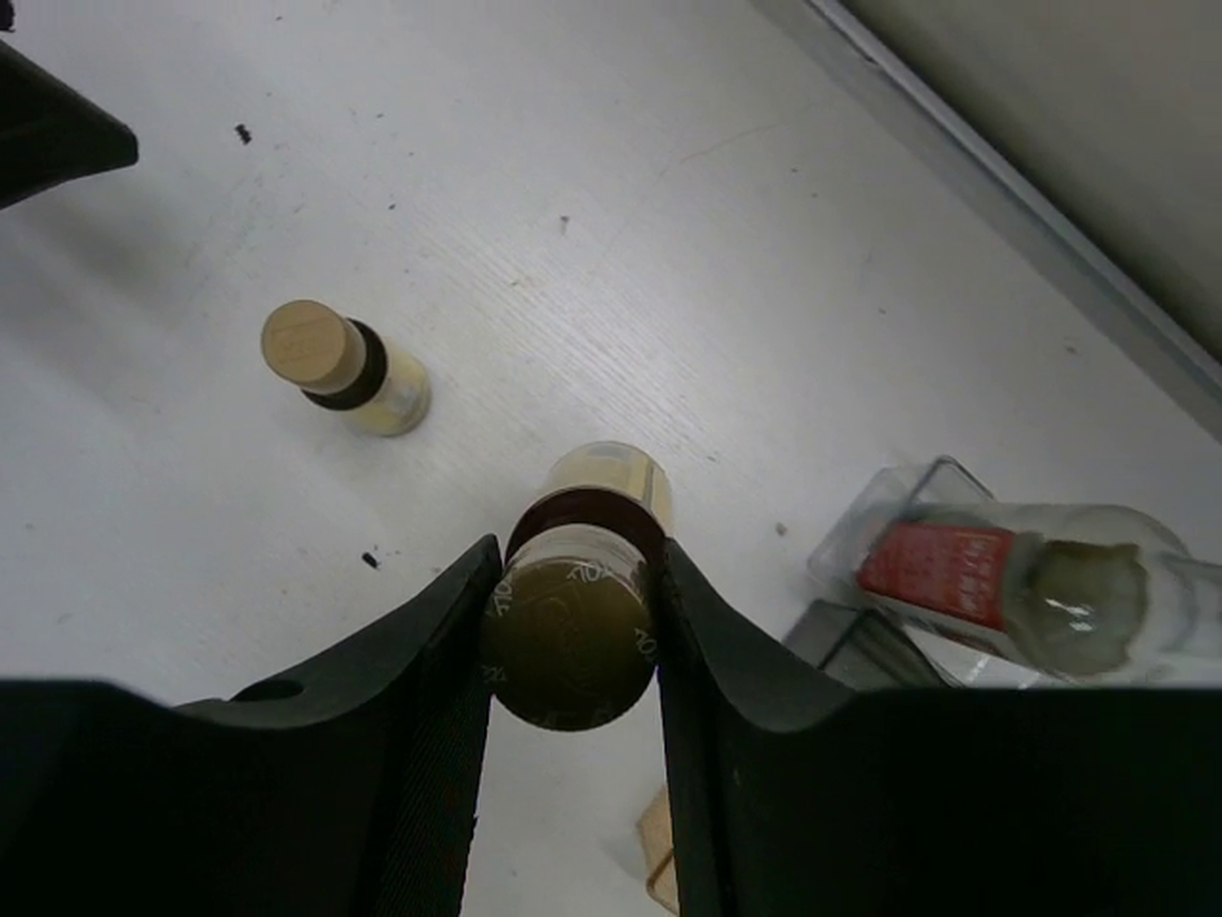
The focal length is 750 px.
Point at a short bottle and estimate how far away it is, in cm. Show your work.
Pixel: (566, 631)
Endpoints: (504, 577), (652, 593)
Size in the image = √((652 − 504)² + (593 − 577)²) = 149 px
Actual size ≈ 2.3 cm
Distance = focal length × actual size ÷ size in the image = 750 × 2.3 ÷ 149 = 11.6 cm
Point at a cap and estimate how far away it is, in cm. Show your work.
Pixel: (312, 344)
Endpoints: (294, 383), (331, 310)
Size in the image = √((331 − 294)² + (383 − 310)²) = 82 px
Actual size ≈ 2.7 cm
Distance = focal length × actual size ÷ size in the image = 750 × 2.7 ÷ 82 = 24.7 cm
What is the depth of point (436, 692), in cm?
9.2
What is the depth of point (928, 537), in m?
0.324
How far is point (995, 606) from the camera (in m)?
0.267
